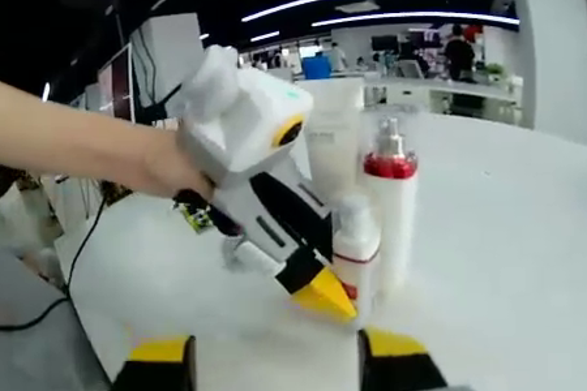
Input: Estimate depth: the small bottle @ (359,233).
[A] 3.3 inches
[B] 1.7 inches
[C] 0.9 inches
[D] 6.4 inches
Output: D
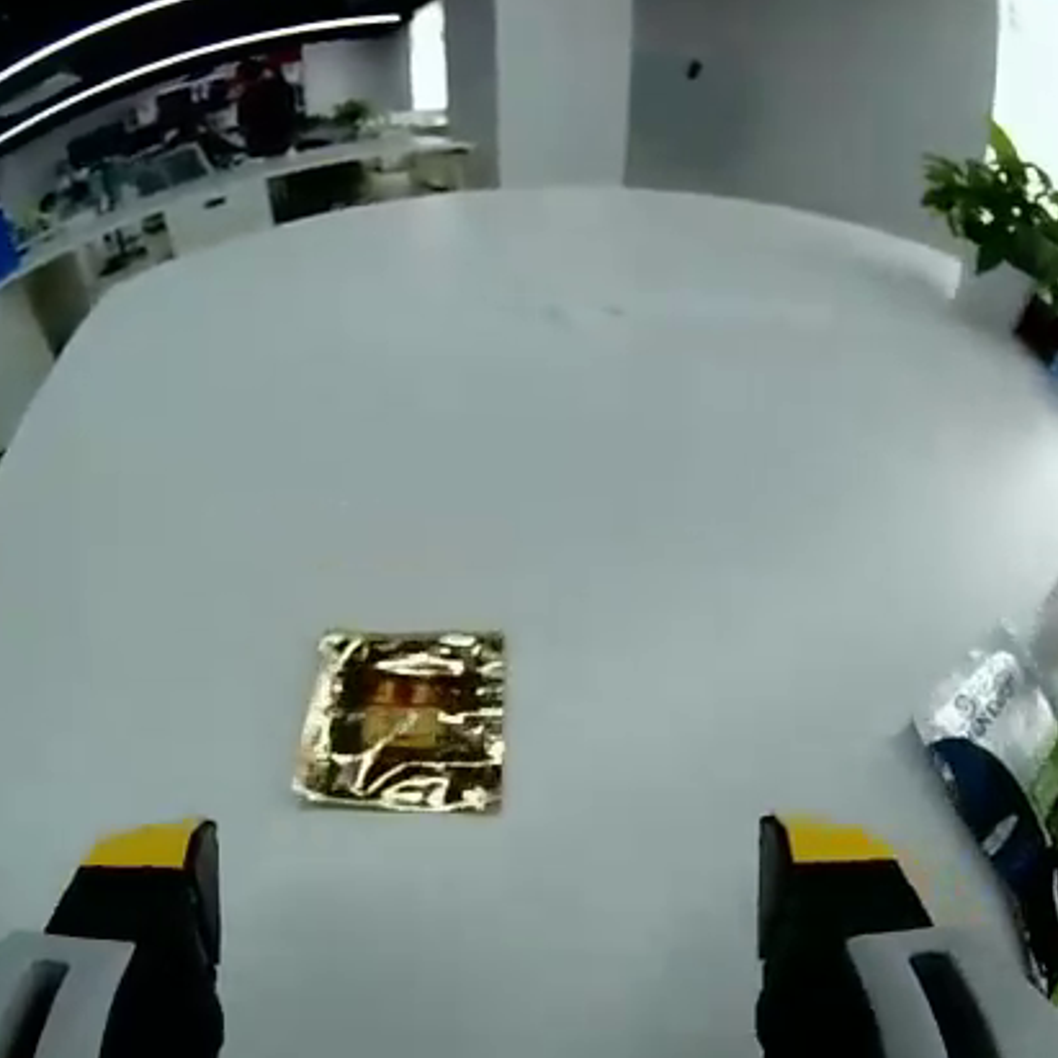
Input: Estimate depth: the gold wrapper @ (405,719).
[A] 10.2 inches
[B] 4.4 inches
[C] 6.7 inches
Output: C
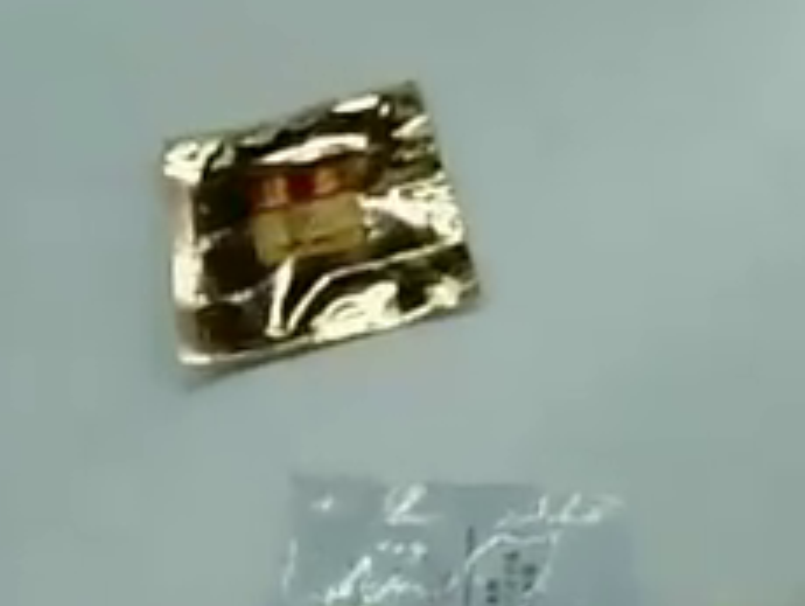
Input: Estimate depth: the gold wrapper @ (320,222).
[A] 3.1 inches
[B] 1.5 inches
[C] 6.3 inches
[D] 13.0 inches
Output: C
